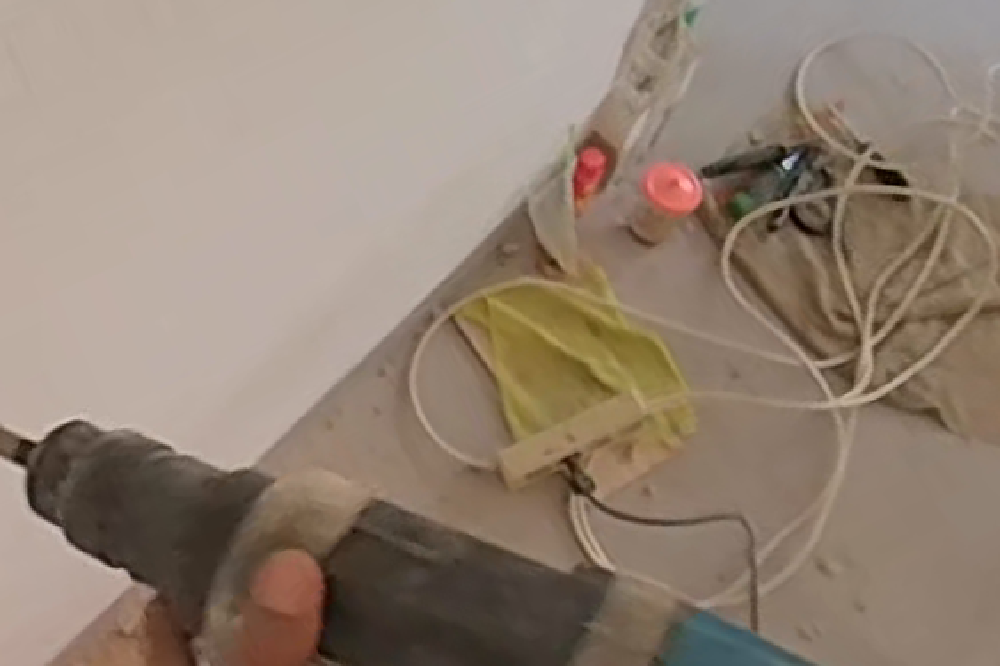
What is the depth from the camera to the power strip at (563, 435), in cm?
158.7
